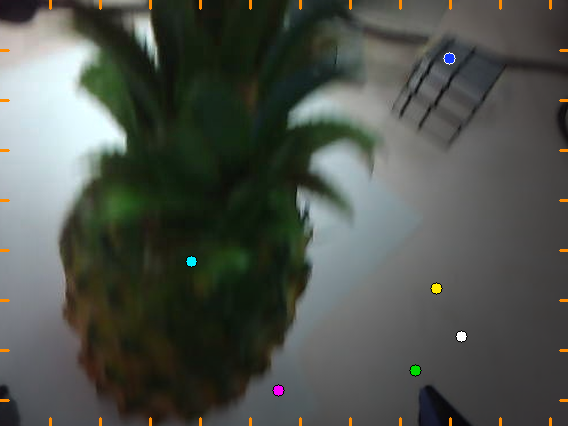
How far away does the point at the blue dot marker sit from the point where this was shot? 41.7 centimetres
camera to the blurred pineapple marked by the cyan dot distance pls 16.2 centimetres
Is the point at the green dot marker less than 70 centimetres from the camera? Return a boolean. True
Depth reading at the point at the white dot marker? 32.6 centimetres
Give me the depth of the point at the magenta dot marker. 27.2 centimetres
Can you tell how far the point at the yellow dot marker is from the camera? 34.3 centimetres
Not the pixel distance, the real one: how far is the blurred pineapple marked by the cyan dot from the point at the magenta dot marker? 13.5 centimetres
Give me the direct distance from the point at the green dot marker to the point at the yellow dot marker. 6.2 centimetres
